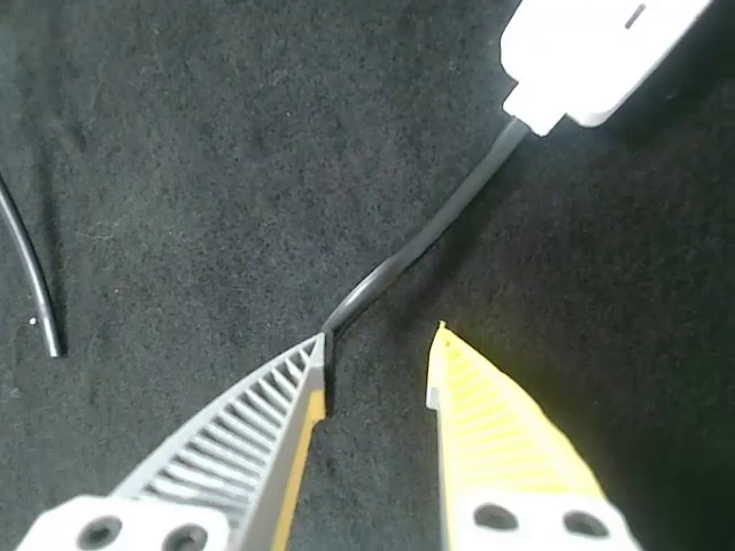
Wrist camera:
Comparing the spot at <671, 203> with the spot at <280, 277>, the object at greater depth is the spot at <280, 277>.
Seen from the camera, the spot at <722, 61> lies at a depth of 10.1 cm.
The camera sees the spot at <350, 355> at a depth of 12.6 cm.
